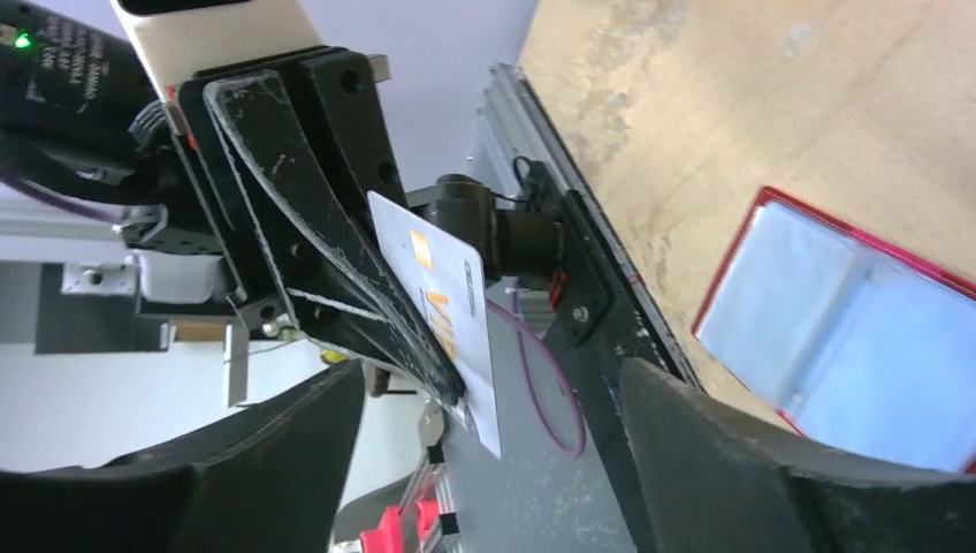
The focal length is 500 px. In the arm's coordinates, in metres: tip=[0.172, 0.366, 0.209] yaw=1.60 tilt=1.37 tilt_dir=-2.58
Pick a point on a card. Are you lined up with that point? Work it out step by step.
Card: at (435, 262)
Where the gripper would land if lowered straight down: (885, 372)
Offset right in the image ≈ 0.005 m (as if seen from straight overhead; perspective puts the point's pixel left of the landing spot)
Offset up in the image ≈ 0.031 m
Image right, in the arm's axes = (cos(yaw), sin(yaw)) = (cos(1.60), sin(1.60)) = (-0.029, 1.000)
Image up, in the arm's axes = (-sin(yaw), cos(yaw)) = (-1.000, -0.029)
Move = offset right × image right + offset up × image up = 0.005 × (-0.029, 1.000) + 0.031 × (-1.000, -0.029) = (-0.031, 0.004) m
Goal = tip + move = (0.172, 0.366) + (-0.031, 0.004) = (0.141, 0.370) m
Length of the move = √((-0.031)² + 0.004²) = 0.031 m
Lined up (within 0.02 m)? 0.031 ≥ 0.02, so no
